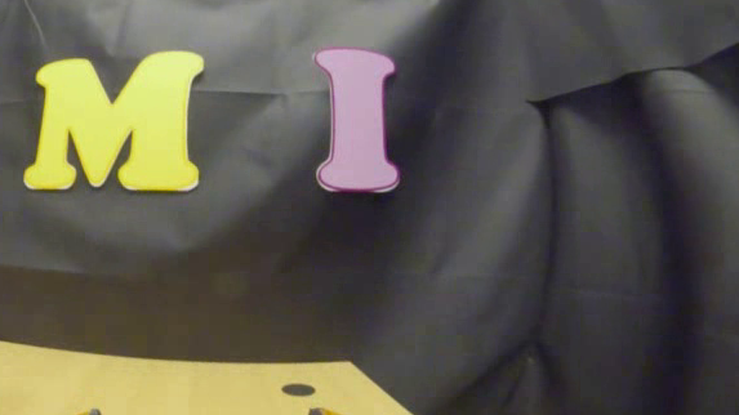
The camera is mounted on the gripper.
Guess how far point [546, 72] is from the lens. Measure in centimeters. Approx. 83.9 centimeters
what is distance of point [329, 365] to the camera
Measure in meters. Approx. 0.729 meters
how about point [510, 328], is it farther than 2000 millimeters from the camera No
